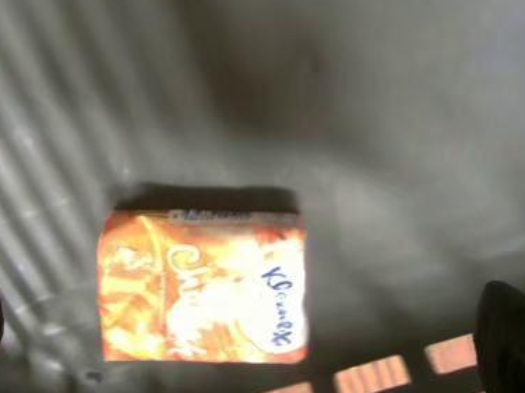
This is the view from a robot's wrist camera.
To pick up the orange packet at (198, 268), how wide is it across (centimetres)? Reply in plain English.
Somewhere near 7 centimetres.
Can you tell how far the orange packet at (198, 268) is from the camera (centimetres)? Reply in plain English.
Depth: 16 centimetres.
